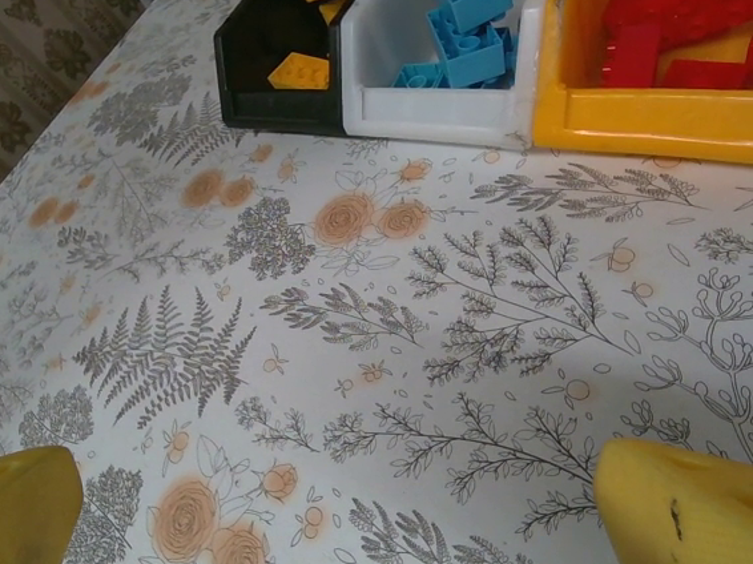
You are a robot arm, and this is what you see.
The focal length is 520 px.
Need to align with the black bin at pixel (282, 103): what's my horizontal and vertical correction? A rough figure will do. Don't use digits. left thirty-three millimetres / up twenty-four millimetres
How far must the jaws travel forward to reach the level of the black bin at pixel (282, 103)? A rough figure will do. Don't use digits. three hundred ten millimetres
